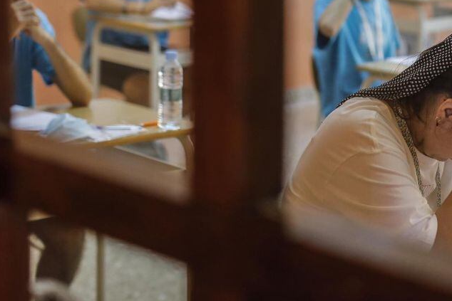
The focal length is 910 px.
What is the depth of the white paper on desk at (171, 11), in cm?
415.2
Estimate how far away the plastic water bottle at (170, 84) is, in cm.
299.6
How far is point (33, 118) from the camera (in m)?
2.520
